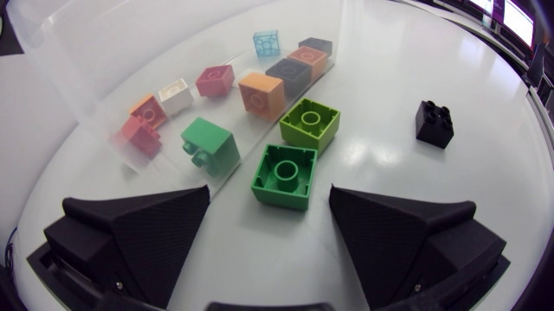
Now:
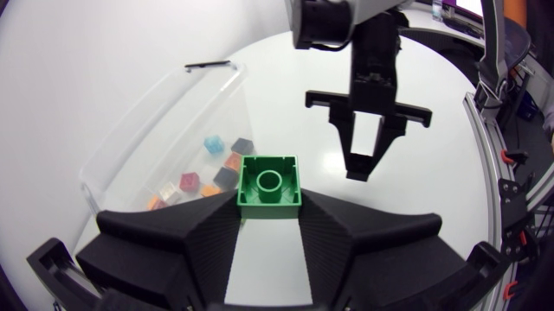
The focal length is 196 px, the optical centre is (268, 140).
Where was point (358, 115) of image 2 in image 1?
[450, 62]
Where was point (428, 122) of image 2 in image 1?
out of view
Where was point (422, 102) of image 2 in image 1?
[498, 78]
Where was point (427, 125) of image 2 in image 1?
out of view
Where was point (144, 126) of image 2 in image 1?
out of view
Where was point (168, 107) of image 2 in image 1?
out of view
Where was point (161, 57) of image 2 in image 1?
out of view
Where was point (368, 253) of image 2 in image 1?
on the gripper
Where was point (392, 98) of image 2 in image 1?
out of view
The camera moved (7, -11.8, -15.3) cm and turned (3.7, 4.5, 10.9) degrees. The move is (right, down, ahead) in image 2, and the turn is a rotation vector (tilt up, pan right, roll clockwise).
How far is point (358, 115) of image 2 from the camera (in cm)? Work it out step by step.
Same point in image 1: (450, 62)
Lens distortion: too large to triangulate
Depth ≈ 39.0 cm
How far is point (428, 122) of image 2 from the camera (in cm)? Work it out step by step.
Same point in image 1: out of view, so can't triangulate
Depth ≈ 17.5 cm
